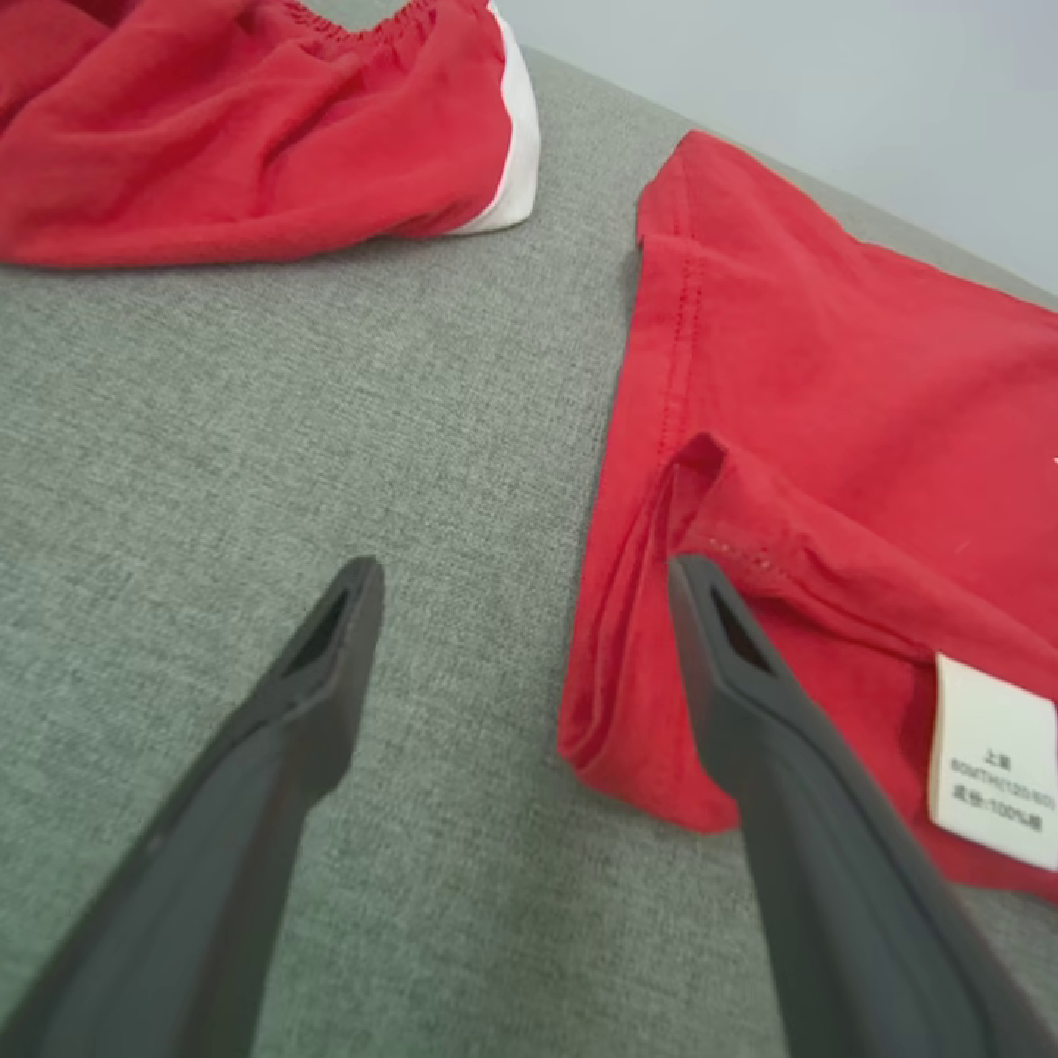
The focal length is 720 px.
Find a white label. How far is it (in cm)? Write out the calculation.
Position in the image: (994, 764)
Edges: (992, 849), (1003, 682)
Size in the image = √((1003 − 992)² + (849 − 682)²) = 167 px
Real size ≈ 2.9 cm
Distance from the camera = focal length × real size / size in the image = 720 × 2.9 / 167 = 12.5 cm
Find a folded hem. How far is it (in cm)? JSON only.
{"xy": [695, 513], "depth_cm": 12.2}
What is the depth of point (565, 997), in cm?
9.9
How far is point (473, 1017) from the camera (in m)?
0.096
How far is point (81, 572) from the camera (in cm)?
11.4
